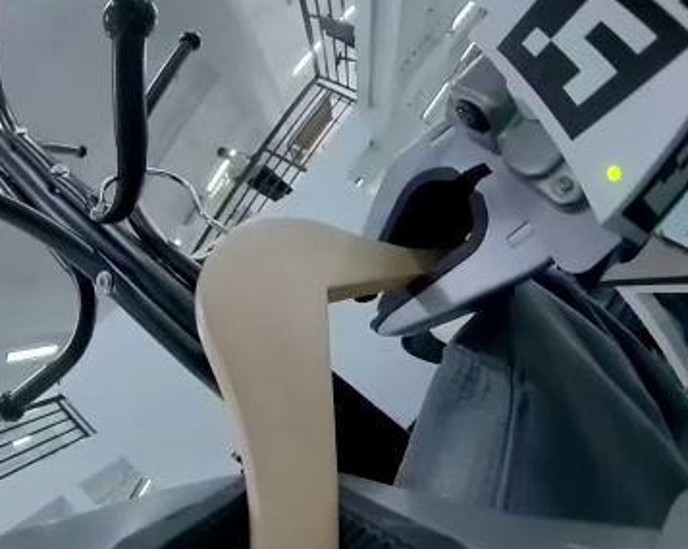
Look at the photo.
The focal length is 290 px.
From where this photo was taken, how far away is the point at (85, 393)?
2.34m
I need to know which of the point at (268, 278) and the point at (155, 209) is farther from the camera.
the point at (155, 209)
Judging by depth only, is the point at (297, 445) nearer to the viewer than the point at (191, 476)? Reply YES or NO.
YES
Depth of the point at (93, 397) from the viewer?
2.33m
How far is the point at (85, 393) located from the point at (268, 278)?
3.92m
From the camera's point of view, is the point at (313, 422) more than 0.06m away? Reply YES or NO.
YES
Could you tell me how far apart the point at (297, 445) and the point at (93, 397) really are?
3.83m
